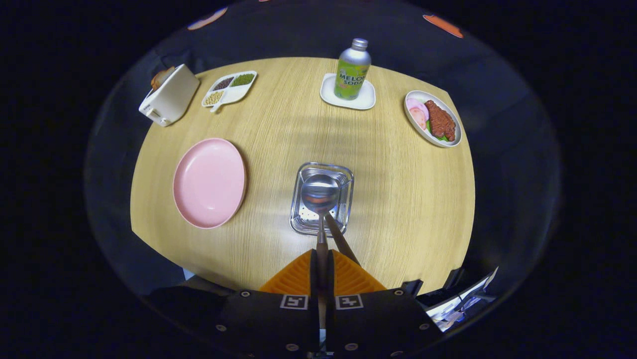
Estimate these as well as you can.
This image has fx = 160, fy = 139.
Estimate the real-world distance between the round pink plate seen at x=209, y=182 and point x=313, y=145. 24.7 cm
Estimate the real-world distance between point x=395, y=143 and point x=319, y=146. 16.9 cm
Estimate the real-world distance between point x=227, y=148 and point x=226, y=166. 4.5 cm
